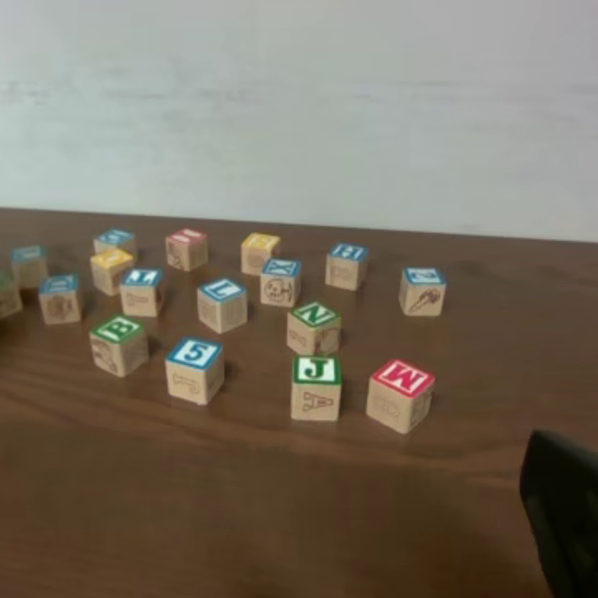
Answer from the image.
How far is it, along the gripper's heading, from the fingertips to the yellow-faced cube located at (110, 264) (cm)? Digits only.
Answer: 37.9
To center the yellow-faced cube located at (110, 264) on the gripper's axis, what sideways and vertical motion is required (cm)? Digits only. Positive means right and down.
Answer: [-11.2, 10.4]
